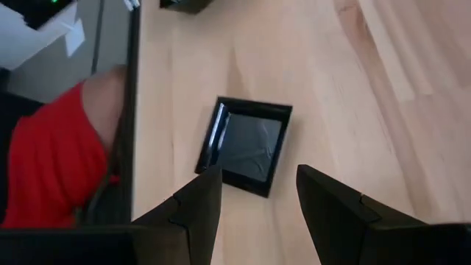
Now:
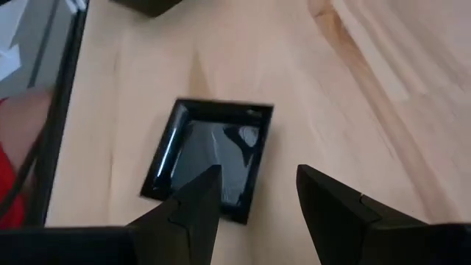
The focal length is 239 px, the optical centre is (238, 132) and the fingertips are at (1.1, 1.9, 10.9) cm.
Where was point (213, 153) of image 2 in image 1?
[246, 140]
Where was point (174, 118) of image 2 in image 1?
[216, 114]
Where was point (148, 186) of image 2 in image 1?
[200, 166]
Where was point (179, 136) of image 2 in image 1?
[221, 128]
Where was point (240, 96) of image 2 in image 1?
[268, 92]
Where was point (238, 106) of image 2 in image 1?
[265, 104]
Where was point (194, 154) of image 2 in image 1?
[232, 142]
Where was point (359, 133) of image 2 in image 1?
[364, 128]
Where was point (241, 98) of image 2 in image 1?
[269, 96]
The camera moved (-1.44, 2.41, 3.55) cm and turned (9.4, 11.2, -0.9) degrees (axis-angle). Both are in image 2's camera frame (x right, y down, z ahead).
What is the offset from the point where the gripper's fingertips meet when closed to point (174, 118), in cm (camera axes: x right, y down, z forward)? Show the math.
Match in image 1: (216, 114)
Lens distortion: small
Without the rotation = (216, 114) rotated by (-9.4, -11.2, 0.9) degrees = (167, 153)
Disparity in y = 153 - 118 = 35 px
Pixels from centre = 153 - 132 = 21 px
Depth = (focal length * move down - pixels from centre * move ahead) / disparity = (239 * 2.41 - 21 * 3.55) / 35 = (575.99 - 74.55) / 35 = 501.44 / 35 = 14.3 cm
Right of the camera = (x - centre x) * depth / focal length = (174 - 238) * 14.3 / 239 = -3.8 cm
Down from the camera = (y - centre y) * depth / focal length = (118 - 132) * 14.3 / 239 = -0.8 cm
From the fingertips = (right, down, depth) - fingertips = (-3.8, -0.8, 14.3) - (1.1, 1.9, 10.9) = (-4.9, -2.7, 3.4) cm
Between the fingers? no
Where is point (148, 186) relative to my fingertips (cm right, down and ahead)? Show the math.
Match in image 1: (200, 166)
Lens distortion: small
Without the rotation = (200, 166) rotated by (-9.4, -11.2, 0.9) degrees = (146, 209)
Disparity in y = 209 - 186 = 23 px
Pixels from centre = 209 - 132 = 77 px
Depth = (focal length * move down - pixels from centre * move ahead) / disparity = (239 * 2.41 - 77 * 3.55) / 23 = (575.99 - 273.35) / 23 = 302.64 / 23 = 13.2 cm
Right of the camera = (x - centre x) * depth / focal length = (148 - 238) * 13.2 / 239 = -5.0 cm
Down from the camera = (y - centre y) * depth / focal length = (186 - 132) * 13.2 / 239 = 3.0 cm
From the fingertips = (right, down, depth) - fingertips = (-5.0, 3.0, 13.2) - (1.1, 1.9, 10.9) = (-6.1, 1.1, 2.3) cm
Between the fingers? no
